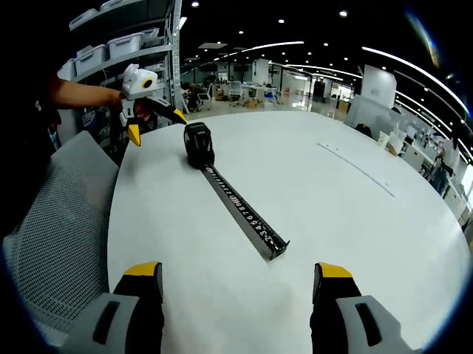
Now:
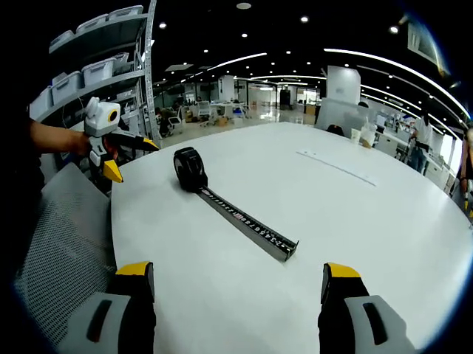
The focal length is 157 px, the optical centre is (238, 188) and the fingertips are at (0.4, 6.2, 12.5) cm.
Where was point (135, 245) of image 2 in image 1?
[131, 212]
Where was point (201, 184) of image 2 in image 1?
[207, 161]
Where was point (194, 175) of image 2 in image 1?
[200, 151]
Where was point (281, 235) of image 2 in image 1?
[273, 230]
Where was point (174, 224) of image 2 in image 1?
[170, 197]
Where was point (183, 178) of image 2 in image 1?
[190, 152]
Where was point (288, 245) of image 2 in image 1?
[277, 243]
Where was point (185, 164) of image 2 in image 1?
[193, 139]
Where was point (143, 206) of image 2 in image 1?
[147, 176]
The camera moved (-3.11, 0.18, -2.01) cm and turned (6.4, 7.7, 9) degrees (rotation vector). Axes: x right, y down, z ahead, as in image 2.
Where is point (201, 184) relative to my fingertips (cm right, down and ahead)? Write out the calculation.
Same point in image 1: (207, 161)
Lens distortion: small
Without the rotation = (207, 161) rotated by (-6.4, -7.7, -9) degrees = (182, 185)
Shift in x = 182 - 201 = -19 px
Pixels from centre = 182 - 238 = -56 px
Depth = (focal length * move right - pixels from centre * move ahead) / shift = (157 * (-3.11) - (-56) * (-2.01)) / (-19) = (-488.27 - 112.56) / (-19) = -600.83 / (-19) = 31.6 cm
Right of the camera ~ -7.7 cm
Down from the camera ~ -0.9 cm
Offset = (right, down, depth) - fingertips = (-7.7, -0.9, 31.6) - (0.4, 6.2, 12.5) = (-8.1, -7.1, 19.1) cm
If I closed now, would that point be between the fingertips? no
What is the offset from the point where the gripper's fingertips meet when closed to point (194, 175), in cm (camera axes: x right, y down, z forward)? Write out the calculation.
Same point in image 1: (200, 151)
Lens distortion: small
Without the rotation = (200, 151) rotated by (-6.4, -7.7, -9) degrees = (174, 176)
Shift in x = 174 - 194 = -20 px
Pixels from centre = 174 - 238 = -64 px
Depth = (focal length * move right - pixels from centre * move ahead) / shift = (157 * (-3.11) - (-64) * (-2.01)) / (-20) = (-488.27 - 128.64) / (-20) = -616.91 / (-20) = 30.8 cm
Right of the camera ~ -9.1 cm
Down from the camera ~ -2.7 cm
Offset = (right, down, depth) - fingertips = (-9.1, -2.7, 30.8) - (0.4, 6.2, 12.5) = (-9.5, -8.9, 18.3) cm
If I closed now, would that point be between the fingertips? no
